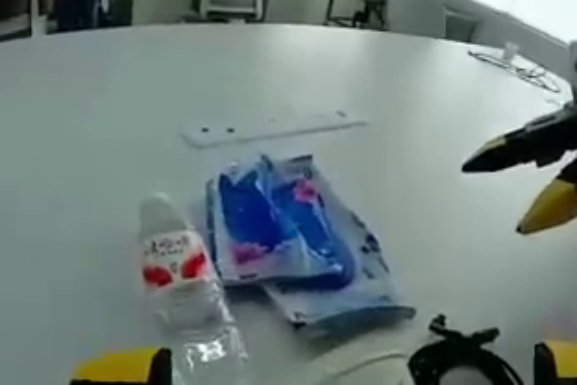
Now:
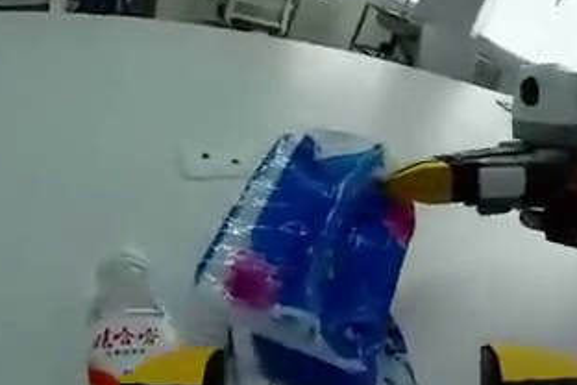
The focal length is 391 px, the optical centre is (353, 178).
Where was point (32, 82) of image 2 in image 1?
[47, 97]
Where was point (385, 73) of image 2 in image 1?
[364, 41]
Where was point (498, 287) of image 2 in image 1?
[461, 204]
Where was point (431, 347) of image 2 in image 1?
[401, 248]
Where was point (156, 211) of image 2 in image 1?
[174, 175]
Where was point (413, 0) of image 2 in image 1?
out of view
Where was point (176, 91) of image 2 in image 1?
[172, 84]
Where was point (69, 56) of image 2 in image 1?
[72, 70]
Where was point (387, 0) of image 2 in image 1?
out of view
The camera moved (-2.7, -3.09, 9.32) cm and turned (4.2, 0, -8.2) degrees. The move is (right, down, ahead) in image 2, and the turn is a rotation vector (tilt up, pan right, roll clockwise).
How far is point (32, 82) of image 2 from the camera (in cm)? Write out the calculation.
In image 1: (47, 97)
Lens distortion: too large to triangulate
Depth by eye ≈ 37.5 cm
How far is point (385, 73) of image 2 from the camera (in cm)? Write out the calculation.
In image 1: (364, 41)
Lens distortion: small
Corrected for the turn = (364, 41) rotated by (-4.2, 0, 8.2) degrees = (381, 75)
Shift in x = 381 - 385 = -4 px, too small to triangulate
Depth by eye ≈ 107.0 cm
